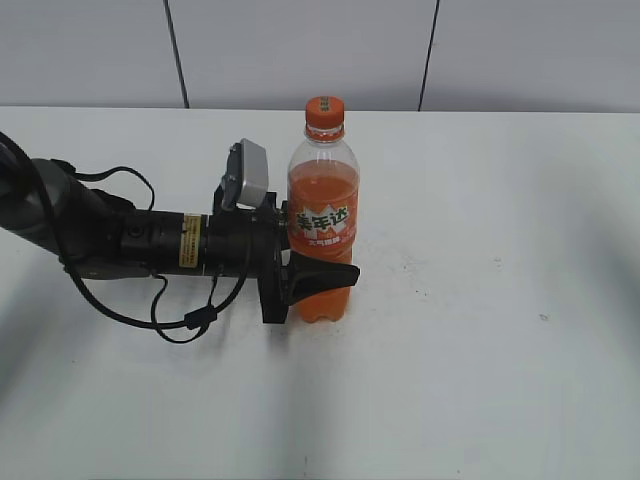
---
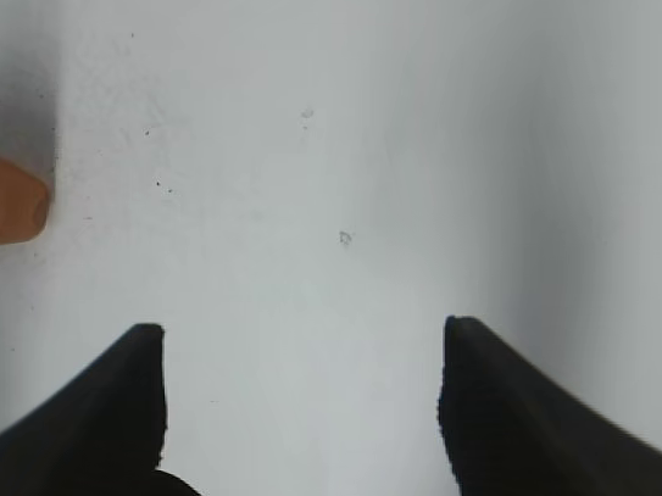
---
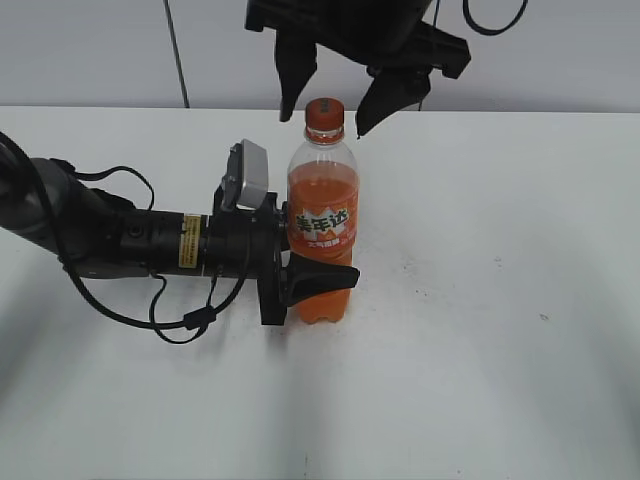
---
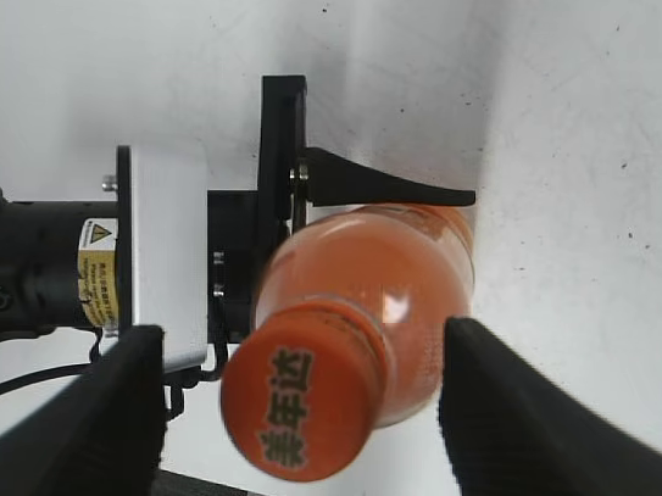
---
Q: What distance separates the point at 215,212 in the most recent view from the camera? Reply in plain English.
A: Looks like 9.2 inches.
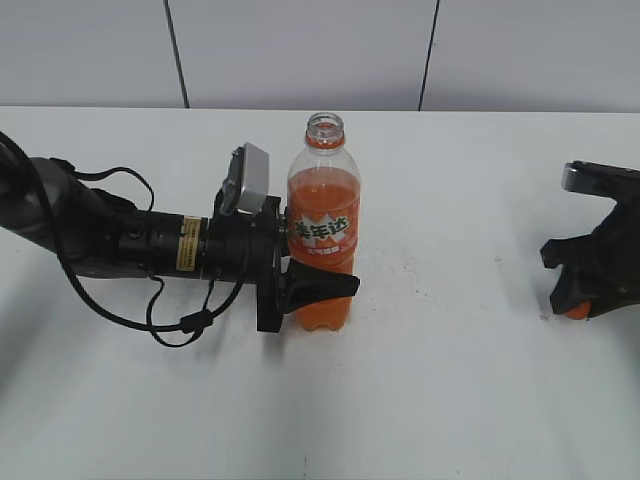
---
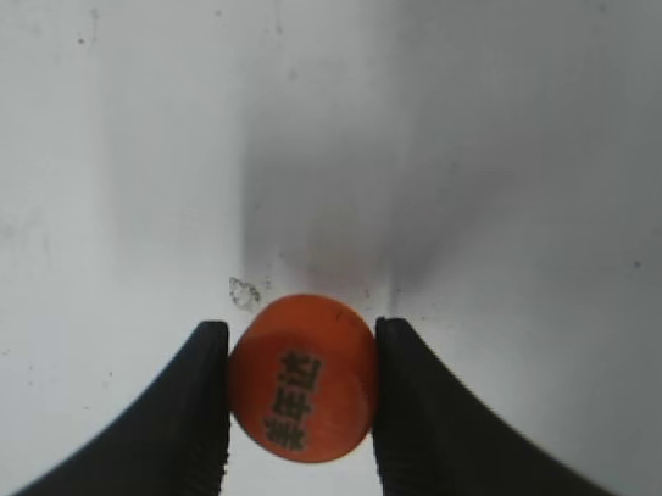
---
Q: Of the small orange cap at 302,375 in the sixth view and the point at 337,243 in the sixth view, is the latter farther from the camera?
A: Yep.
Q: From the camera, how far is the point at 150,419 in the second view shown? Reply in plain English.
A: 4.3 inches, roughly.
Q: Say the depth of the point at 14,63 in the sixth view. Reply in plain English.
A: The depth is 5.2 inches.
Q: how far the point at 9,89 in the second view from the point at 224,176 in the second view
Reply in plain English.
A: My estimate is 6.8 inches.
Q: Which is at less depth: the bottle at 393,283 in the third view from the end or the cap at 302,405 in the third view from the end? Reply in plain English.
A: The cap, by the look of it.
